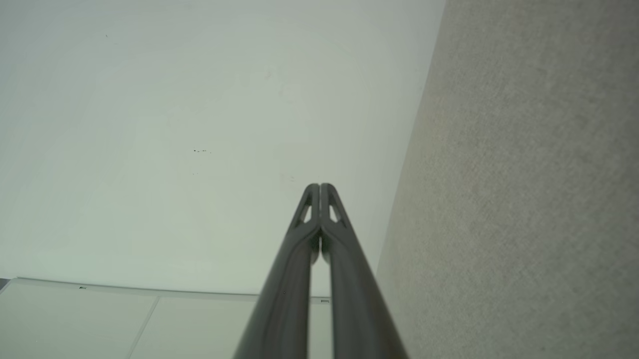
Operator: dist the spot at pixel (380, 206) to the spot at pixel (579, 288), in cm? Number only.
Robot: 62.0
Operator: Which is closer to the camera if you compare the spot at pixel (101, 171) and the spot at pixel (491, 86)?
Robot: spot at pixel (491, 86)
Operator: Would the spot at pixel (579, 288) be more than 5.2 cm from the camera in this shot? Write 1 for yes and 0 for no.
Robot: 1
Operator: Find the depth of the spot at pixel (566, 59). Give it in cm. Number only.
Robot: 13.2
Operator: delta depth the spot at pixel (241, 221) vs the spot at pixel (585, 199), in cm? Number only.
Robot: 65.2
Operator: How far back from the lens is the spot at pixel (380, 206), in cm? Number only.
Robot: 74.2
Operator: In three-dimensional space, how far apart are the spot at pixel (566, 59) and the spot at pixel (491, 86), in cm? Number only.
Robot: 6.3
